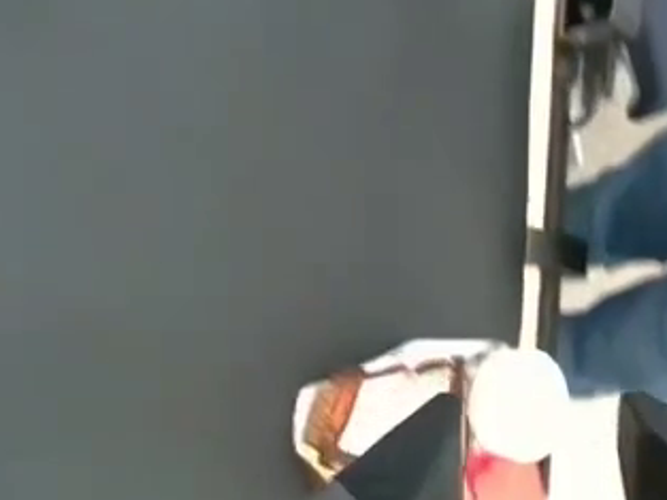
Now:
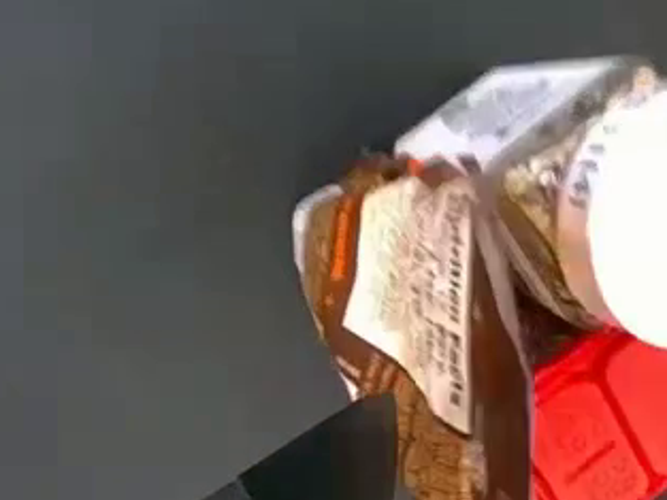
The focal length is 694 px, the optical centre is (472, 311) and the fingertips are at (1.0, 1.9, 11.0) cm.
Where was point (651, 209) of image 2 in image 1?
[506, 396]
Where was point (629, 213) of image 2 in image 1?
[498, 396]
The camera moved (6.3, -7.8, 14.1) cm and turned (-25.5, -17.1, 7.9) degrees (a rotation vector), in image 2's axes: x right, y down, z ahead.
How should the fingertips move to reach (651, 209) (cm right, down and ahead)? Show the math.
Match in image 1: (506, 396)
Lens distortion: small
Without the rotation = (506, 396) rotated by (25.5, 17.1, -7.9) degrees = (723, 50)
Disparity in y = 50 − 209 = -159 px
Pixels from centre = 50 − 311 = -261 px
Depth = (focal length × move down − pixels from centre × move ahead) / disparity = (694 × (-7.8) − (-261) × 14.1) / (-159) = (-5413.2 − (-3680.1)) / (-159) = -1733.1 / (-159) = 10.9 cm
Right of the camera = (x − centre x) × depth / focal length = (651 − 472) × 10.9 / 694 = 2.8 cm
Down from the camera = (y − centre y) × depth / focal length = (209 − 311) × 10.9 / 694 = -1.6 cm
From the fingertips = (right, down, depth) − fingertips = (2.8, -1.6, 10.9) − (1.0, 1.9, 11.0) = (1.8, -3.5, -0.1) cm
Would closing now pinch that exact spot? no
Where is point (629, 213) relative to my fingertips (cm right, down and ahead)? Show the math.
Match in image 1: (498, 396)
Lens distortion: small
Without the rotation = (498, 396) rotated by (25.5, 17.1, -7.9) degrees = (714, 51)
Disparity in y = 51 − 213 = -162 px
Pixels from centre = 51 − 311 = -260 px
Depth = (focal length × move down − pixels from centre × move ahead) / disparity = (694 × (-7.8) − (-260) × 14.1) / (-162) = (-5413.2 − (-3666)) / (-162) = -1747.2 / (-162) = 10.8 cm
Right of the camera = (x − centre x) × depth / focal length = (629 − 472) × 10.8 / 694 = 2.4 cm
Down from the camera = (y − centre y) × depth / focal length = (213 − 311) × 10.8 / 694 = -1.5 cm
From the fingertips = (right, down, depth) − fingertips = (2.4, -1.5, 10.8) − (1.0, 1.9, 11.0) = (1.4, -3.4, -0.2) cm
Would closing now pinch that exact spot? no
